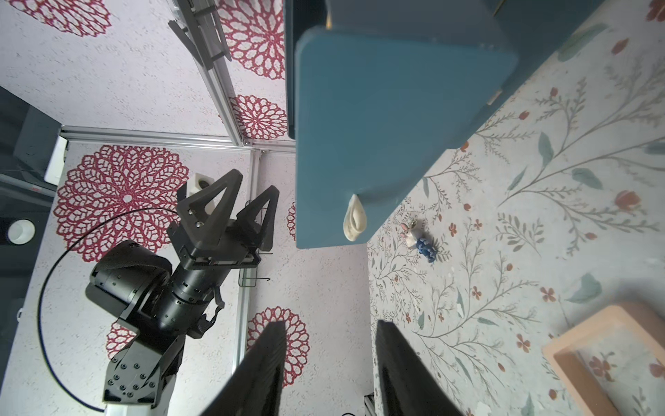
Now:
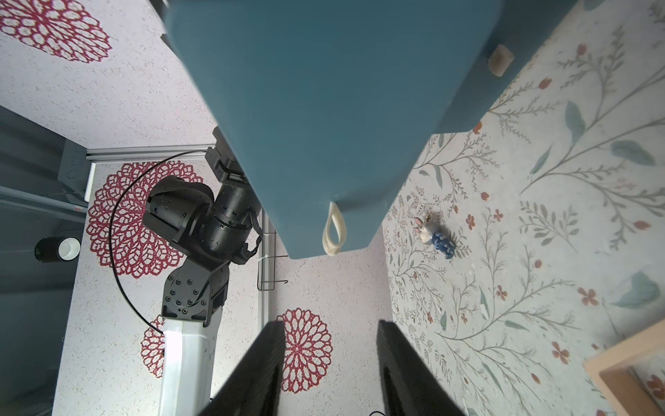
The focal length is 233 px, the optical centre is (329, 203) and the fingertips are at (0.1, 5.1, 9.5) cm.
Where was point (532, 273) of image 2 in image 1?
[504, 275]
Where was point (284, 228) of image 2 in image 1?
[304, 217]
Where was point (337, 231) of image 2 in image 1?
[355, 220]
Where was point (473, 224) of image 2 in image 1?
[455, 232]
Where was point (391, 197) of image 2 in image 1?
[402, 196]
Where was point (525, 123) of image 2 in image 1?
[506, 147]
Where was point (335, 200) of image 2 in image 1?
[357, 193]
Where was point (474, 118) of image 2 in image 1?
[463, 137]
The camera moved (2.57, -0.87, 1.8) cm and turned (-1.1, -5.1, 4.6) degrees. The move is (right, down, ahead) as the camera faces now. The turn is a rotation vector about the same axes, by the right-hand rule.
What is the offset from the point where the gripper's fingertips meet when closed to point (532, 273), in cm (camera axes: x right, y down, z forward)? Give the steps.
Match in image 1: (504, 275)
Lens distortion: small
With the camera's turn undone = (504, 275) rotated by (1.1, 5.1, -4.6) degrees = (543, 259)
Disparity in y = 259 - 273 = -14 px
Pixels from centre = 259 - 203 = 56 px
Depth = (focal length * move down - pixels from centre * move ahead) / disparity = (233 * (-0.87) - 56 * 1.8) / (-14) = (-202.71 - 100.8) / (-14) = -303.51 / (-14) = 21.7 cm
Right of the camera ≈ 18.9 cm
Down from the camera ≈ 6.0 cm
From the fingertips = (right, down, depth) - fingertips = (18.9, 6.0, 21.7) - (0.1, 5.1, 9.5) = (18.8, 0.9, 12.2) cm
Between the fingers? no
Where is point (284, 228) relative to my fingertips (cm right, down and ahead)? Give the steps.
Match in image 1: (304, 217)
Lens distortion: small
With the camera's turn undone = (304, 217) rotated by (1.1, 5.1, -4.6) degrees = (326, 214)
Disparity in x = 326 - 284 = 42 px
Pixels from centre = 326 - 329 = -3 px
Depth = (focal length * move right - pixels from centre * move ahead) / disparity = (233 * 2.57 - (-3) * 1.8) / 42 = (598.81 - (-5.4)) / 42 = 604.21 / 42 = 14.4 cm
Right of the camera = (x - centre x) * depth / focal length = (284 - 329) * 14.4 / 233 = -2.8 cm
Down from the camera = (y - centre y) * depth / focal length = (228 - 203) * 14.4 / 233 = 1.5 cm
From the fingertips = (right, down, depth) - fingertips = (-2.8, 1.5, 14.4) - (0.1, 5.1, 9.5) = (-2.9, -3.6, 4.9) cm
Between the fingers? no
